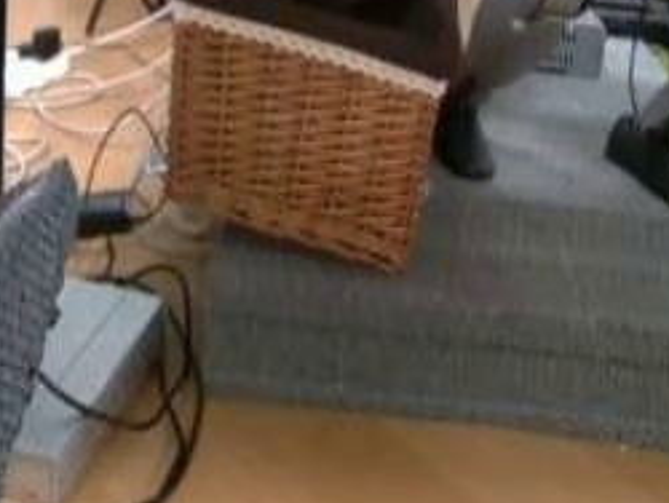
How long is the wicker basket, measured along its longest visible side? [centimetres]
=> approximately 28.4 centimetres
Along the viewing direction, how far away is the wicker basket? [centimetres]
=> approximately 94.6 centimetres
